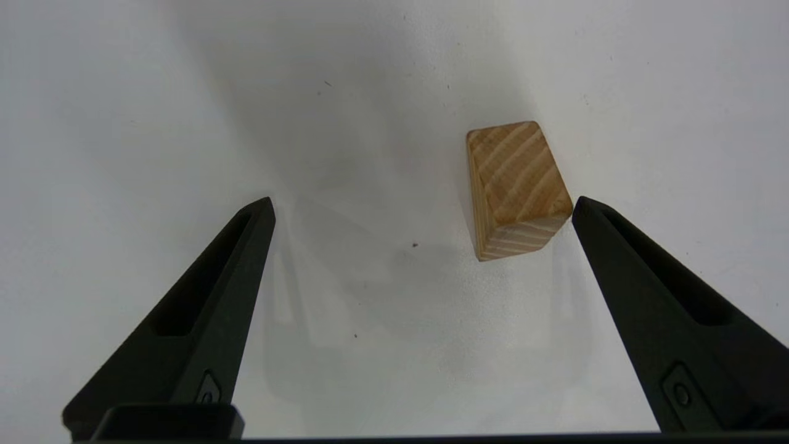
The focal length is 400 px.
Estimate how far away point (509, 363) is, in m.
0.170
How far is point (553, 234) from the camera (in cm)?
13.5
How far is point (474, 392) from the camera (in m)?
0.174
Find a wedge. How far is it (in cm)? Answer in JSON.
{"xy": [516, 188], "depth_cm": 12.4}
